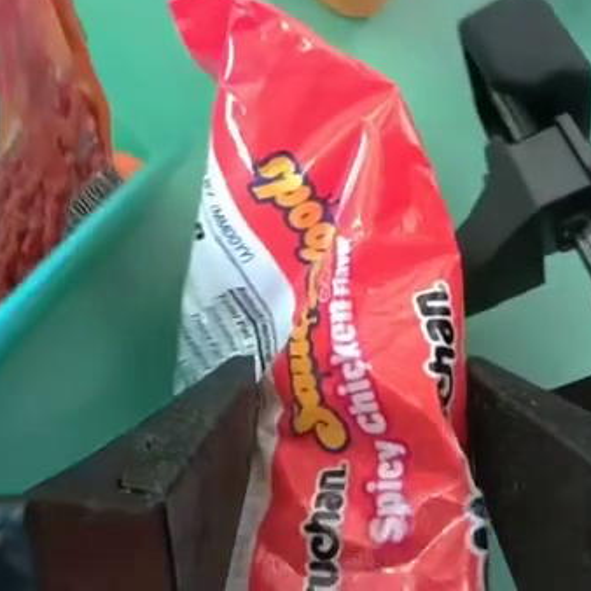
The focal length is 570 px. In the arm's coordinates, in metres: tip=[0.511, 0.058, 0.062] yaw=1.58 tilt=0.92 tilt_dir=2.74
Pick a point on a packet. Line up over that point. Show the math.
Packet: pixel (338, 294)
Spot straight below the gripper: (359, 381)
Gap right in the image ≈ -0.013 m
Gap up in the image ≈ 0.009 m
Image right, in the arm's axes = (cos(yaw), sin(yaw)) = (cos(1.58), sin(1.58)) = (-0.009, 1.000)
Image up, in the arm's axes = (-sin(yaw), cos(yaw)) = (-1.000, -0.009)
Move = gap right * image right + gap up * image up = -0.013 * (-0.009, 1.000) + 0.009 * (-1.000, -0.009) = (-0.009, -0.013) m
Goal = tip + move = (0.511, 0.058) + (-0.009, -0.013) = (0.502, 0.045) m
Length of the move = sqrt((-0.009)^2 + (-0.013)^2) = 0.016 m
Already lined up (within 0.02 m)? 0.016 < 0.02, so yes
